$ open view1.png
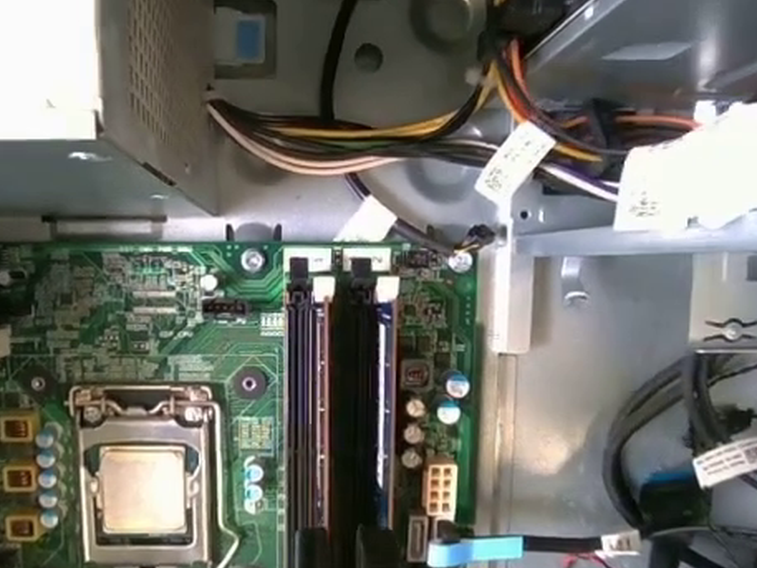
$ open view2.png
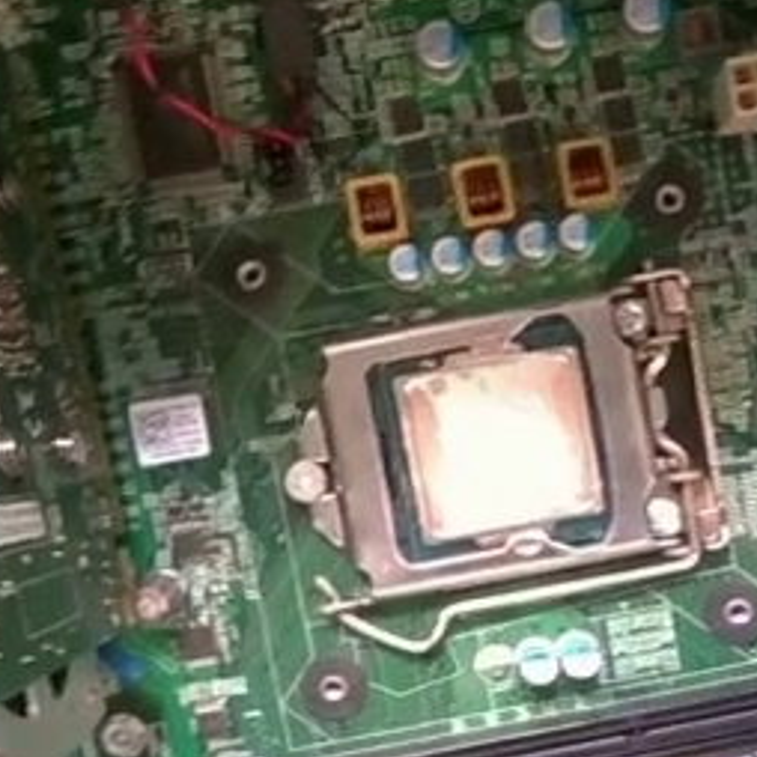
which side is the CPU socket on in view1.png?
left
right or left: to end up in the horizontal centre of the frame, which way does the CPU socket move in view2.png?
left
